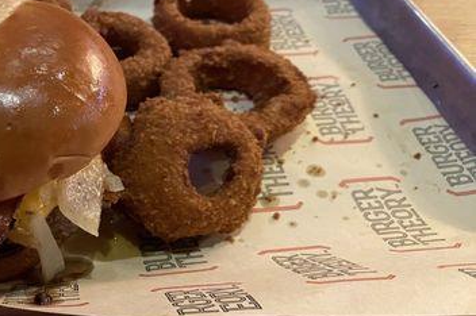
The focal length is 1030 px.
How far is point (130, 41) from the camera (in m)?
0.524
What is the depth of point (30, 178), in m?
0.358
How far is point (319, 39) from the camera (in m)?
0.556
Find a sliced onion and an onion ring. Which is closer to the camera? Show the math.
Sliced onion: pixel (83, 196), depth: about 39.0 cm
Onion ring: pixel (248, 79), depth: about 50.8 cm
Compare the depths: 39.0 < 50.8
Closer to the camera: sliced onion
